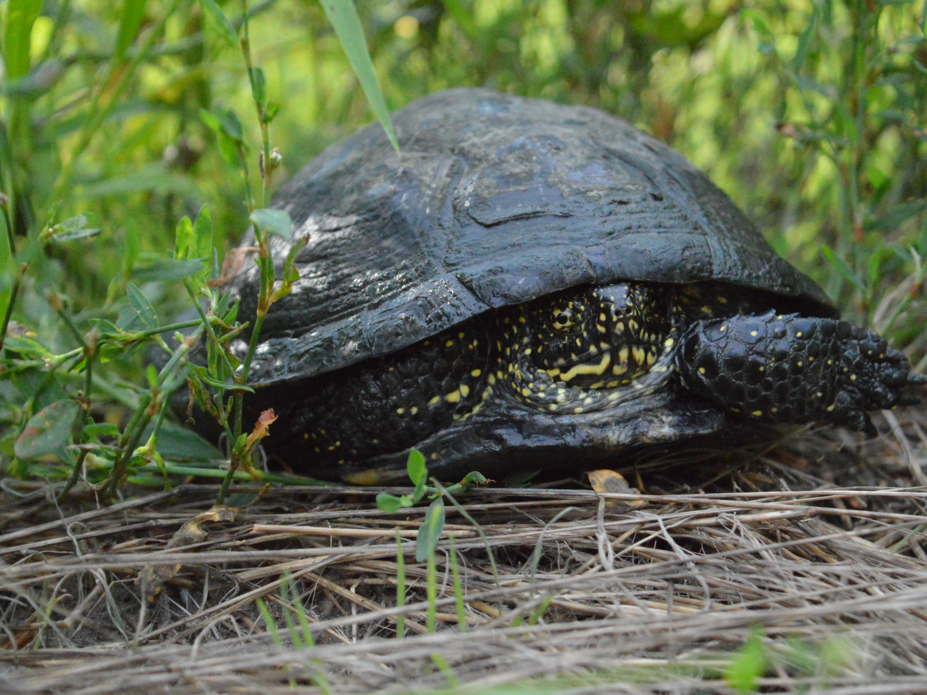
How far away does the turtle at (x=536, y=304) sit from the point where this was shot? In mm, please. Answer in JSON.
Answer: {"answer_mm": 198}
